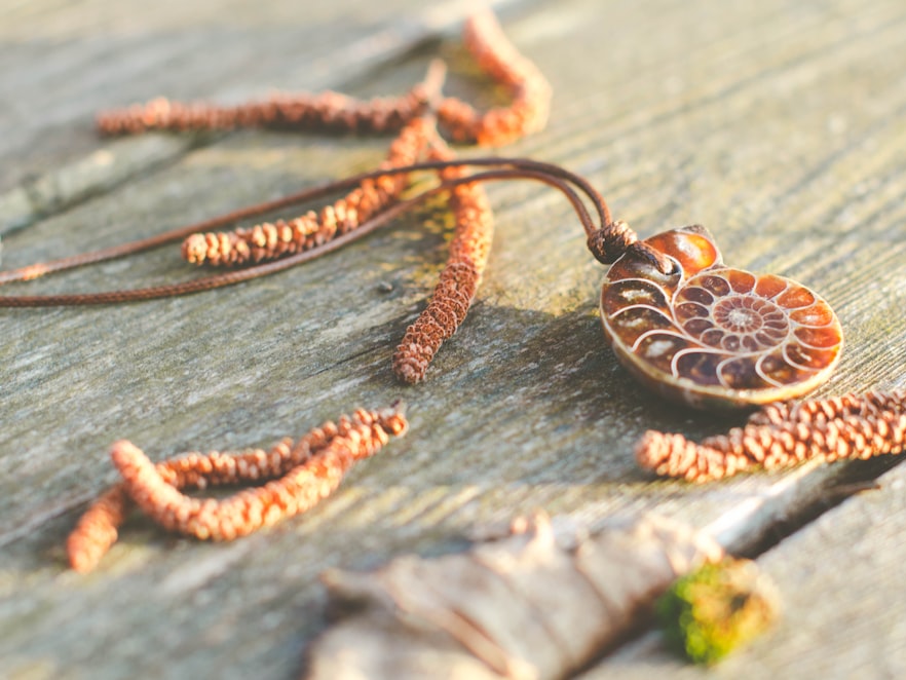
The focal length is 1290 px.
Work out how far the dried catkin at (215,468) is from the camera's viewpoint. 164 millimeters.
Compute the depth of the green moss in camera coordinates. 145 millimeters.
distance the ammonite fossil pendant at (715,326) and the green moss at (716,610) 46 millimeters.
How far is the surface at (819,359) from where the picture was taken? 174 millimeters.
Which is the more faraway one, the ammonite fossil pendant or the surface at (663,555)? The ammonite fossil pendant.
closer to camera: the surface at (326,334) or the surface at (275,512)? The surface at (275,512).
